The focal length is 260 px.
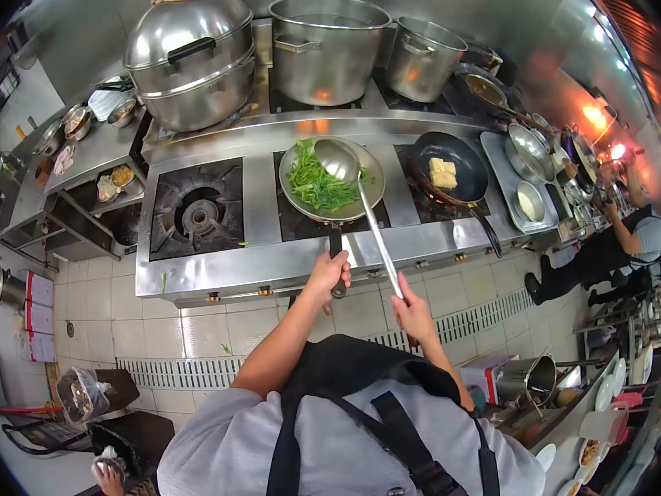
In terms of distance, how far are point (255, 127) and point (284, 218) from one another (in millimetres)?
348

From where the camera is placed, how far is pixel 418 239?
2.343 ft

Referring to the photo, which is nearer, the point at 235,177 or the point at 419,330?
the point at 419,330

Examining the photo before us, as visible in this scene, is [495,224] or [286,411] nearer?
[286,411]

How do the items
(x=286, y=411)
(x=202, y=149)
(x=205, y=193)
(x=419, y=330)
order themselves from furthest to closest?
(x=205, y=193) > (x=202, y=149) > (x=419, y=330) > (x=286, y=411)

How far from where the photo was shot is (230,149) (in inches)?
29.55

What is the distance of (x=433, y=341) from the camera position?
455 mm

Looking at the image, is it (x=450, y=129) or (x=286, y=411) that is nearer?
(x=286, y=411)

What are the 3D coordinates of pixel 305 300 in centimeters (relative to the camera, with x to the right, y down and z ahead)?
(-4.4, 9.5, 45.3)

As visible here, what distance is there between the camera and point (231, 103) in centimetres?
64.9

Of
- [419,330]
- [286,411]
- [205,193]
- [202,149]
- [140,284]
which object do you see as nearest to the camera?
[286,411]

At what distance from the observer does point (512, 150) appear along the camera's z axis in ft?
2.569

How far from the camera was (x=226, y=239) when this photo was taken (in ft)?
2.120

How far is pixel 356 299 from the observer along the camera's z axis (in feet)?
4.506

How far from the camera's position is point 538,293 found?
1.595 meters

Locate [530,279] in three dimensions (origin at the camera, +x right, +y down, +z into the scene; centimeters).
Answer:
(162.9, 26.7, 159.7)

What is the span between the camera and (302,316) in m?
0.437

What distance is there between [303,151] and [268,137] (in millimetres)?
183

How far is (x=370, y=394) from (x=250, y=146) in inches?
30.67

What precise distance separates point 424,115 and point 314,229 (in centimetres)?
75.0

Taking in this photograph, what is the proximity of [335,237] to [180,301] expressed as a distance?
640 millimetres

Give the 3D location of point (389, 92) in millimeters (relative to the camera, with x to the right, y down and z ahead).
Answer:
(223, -584, 810)

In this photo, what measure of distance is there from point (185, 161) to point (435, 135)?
33.89 inches
